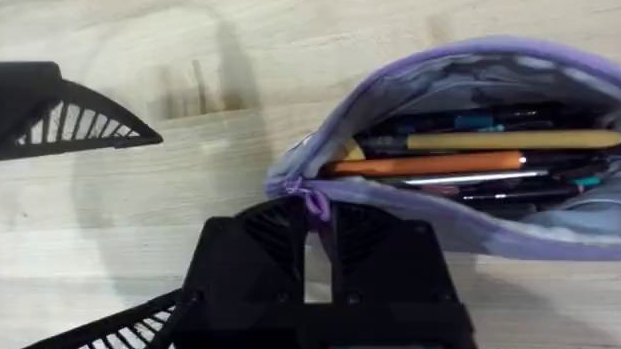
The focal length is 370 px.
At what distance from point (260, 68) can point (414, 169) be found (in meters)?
0.147

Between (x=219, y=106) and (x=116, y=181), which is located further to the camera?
(x=116, y=181)

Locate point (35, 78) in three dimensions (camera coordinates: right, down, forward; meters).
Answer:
(-0.132, -0.046, 0.176)

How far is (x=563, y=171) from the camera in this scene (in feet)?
0.711

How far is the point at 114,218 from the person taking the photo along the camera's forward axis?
33.6 cm

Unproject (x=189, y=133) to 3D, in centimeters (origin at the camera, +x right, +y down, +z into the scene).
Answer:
(-10.2, -3.5, 30.9)

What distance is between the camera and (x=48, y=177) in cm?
35.4

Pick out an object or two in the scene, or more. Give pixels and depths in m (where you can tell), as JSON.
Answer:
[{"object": "lavender bag", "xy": [410, 86]}, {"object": "yellow pencil", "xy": [510, 141], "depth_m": 0.215}, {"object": "orange pen", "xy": [430, 164], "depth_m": 0.220}]

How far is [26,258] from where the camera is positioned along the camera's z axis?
14.51 inches

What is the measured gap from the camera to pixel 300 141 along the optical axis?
283 millimetres

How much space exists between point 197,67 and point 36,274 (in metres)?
0.267

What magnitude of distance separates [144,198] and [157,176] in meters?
0.024

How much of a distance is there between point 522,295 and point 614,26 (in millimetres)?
182

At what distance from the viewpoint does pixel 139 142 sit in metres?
0.220

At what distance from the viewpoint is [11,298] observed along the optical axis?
377 mm

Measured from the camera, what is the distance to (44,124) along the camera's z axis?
0.184m

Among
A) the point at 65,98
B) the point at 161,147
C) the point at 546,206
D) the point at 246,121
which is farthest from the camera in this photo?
the point at 161,147

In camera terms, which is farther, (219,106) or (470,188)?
(219,106)
